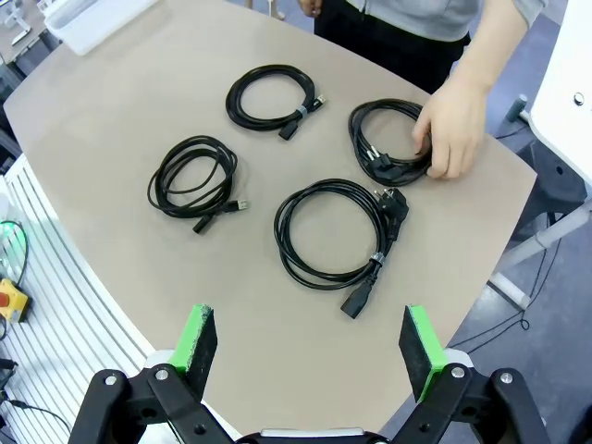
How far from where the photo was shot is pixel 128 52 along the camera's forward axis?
0.645 m

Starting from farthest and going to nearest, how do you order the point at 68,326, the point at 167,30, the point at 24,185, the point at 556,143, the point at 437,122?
the point at 24,185
the point at 167,30
the point at 68,326
the point at 556,143
the point at 437,122

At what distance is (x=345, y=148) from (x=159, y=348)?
40.1 centimetres

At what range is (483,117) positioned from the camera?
0.416 metres

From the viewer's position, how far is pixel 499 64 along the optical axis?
0.394 metres

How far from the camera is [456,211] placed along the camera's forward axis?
45.3cm

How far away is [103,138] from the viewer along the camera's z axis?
0.554 metres

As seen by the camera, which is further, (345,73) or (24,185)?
(24,185)

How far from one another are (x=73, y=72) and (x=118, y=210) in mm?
488

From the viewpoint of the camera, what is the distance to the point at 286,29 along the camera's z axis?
2.017 ft

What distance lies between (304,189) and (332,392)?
0.277 m

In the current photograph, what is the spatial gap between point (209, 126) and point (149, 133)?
0.384ft

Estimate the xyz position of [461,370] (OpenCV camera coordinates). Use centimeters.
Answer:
(5.4, 4.7, 9.4)

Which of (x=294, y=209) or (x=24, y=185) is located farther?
(x=24, y=185)

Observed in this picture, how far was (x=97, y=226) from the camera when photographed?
488 mm

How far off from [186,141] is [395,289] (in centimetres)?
38.6

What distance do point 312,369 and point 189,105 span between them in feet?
1.583

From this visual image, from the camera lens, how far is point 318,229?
0.459 m

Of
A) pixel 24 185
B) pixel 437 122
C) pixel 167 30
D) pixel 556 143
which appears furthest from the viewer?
pixel 24 185

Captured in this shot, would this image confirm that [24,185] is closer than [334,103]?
No

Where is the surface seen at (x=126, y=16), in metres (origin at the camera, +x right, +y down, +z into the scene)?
(-0.451, -0.562, 0.672)

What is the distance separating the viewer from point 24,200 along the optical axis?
2.324 ft

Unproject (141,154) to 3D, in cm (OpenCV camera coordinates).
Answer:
(-27.2, -13.0, 53.0)
